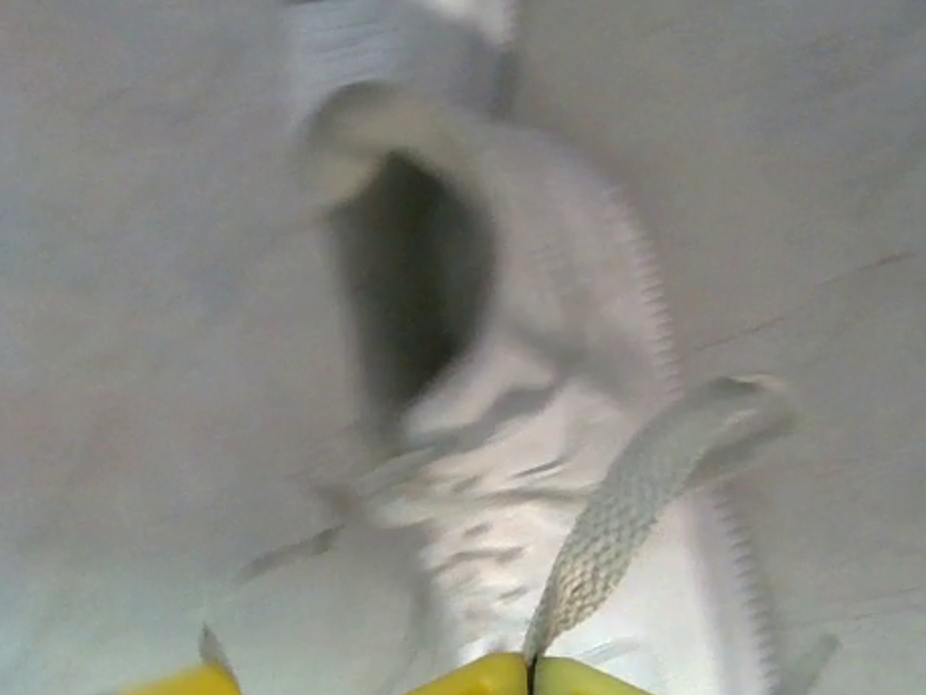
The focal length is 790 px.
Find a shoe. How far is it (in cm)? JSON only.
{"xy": [403, 1], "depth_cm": 28.4}
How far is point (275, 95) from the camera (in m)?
0.404
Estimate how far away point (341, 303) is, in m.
0.376
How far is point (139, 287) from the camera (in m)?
0.466
